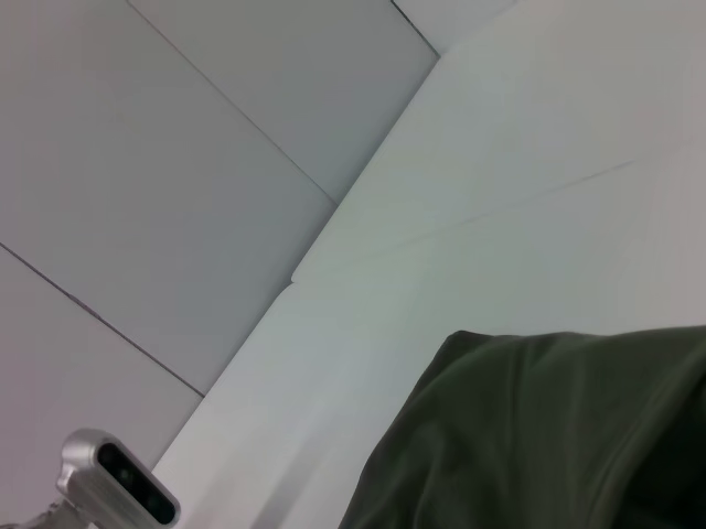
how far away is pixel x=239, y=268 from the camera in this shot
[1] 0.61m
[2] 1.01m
[2] 1.01m
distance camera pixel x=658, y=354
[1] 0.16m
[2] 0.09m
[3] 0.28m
[3] 0.28m
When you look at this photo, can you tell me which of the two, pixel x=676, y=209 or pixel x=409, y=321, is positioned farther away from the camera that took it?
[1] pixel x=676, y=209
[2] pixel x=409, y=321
[2] pixel x=409, y=321
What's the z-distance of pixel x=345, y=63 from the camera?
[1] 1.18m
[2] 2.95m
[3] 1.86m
[1] 1.18m
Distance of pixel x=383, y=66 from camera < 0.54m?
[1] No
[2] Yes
[1] No
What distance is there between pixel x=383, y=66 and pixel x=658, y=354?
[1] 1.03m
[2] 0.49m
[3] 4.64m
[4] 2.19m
[1] 1.03m
